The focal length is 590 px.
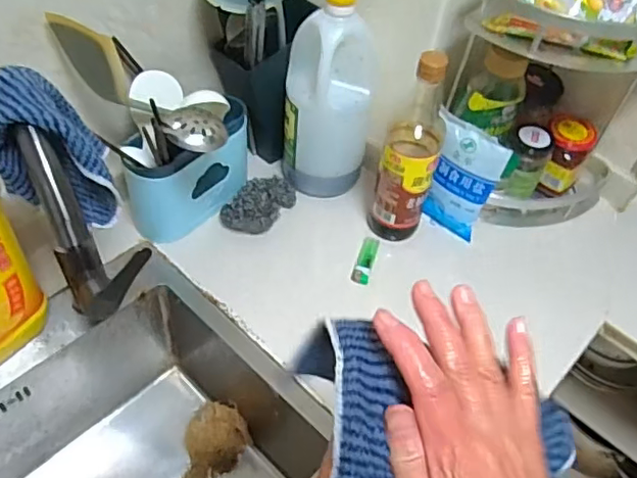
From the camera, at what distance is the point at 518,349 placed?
32.2cm

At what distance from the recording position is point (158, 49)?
2.485 ft

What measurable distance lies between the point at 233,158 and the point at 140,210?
0.145 meters

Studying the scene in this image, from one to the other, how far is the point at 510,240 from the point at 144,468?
2.026 ft

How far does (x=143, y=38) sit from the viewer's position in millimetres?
728

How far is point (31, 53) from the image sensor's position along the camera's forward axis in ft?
2.058

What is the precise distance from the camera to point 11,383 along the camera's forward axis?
0.663m

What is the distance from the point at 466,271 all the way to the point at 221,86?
1.468ft

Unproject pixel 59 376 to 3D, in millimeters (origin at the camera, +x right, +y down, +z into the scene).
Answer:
(-318, 169, 724)

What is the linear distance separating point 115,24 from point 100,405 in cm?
50.4

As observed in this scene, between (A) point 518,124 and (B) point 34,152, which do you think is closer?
(B) point 34,152

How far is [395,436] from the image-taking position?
28.1 centimetres

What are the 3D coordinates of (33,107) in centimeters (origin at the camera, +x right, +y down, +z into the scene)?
(-19.3, -8.9, 39.7)

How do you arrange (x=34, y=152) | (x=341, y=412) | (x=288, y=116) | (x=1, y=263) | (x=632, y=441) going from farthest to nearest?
(x=632, y=441), (x=288, y=116), (x=1, y=263), (x=34, y=152), (x=341, y=412)

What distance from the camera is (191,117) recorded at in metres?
0.637

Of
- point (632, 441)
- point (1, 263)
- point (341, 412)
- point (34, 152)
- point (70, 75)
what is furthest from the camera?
point (632, 441)

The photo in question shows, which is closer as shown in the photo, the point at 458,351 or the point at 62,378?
the point at 458,351

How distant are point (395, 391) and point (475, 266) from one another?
0.595 metres

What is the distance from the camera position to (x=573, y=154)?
87.1 cm

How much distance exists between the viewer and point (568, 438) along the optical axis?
341 mm

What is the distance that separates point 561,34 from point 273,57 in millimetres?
360

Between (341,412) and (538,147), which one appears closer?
(341,412)

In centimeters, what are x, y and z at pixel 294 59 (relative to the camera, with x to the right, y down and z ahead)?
(-3.2, -23.8, 78.3)
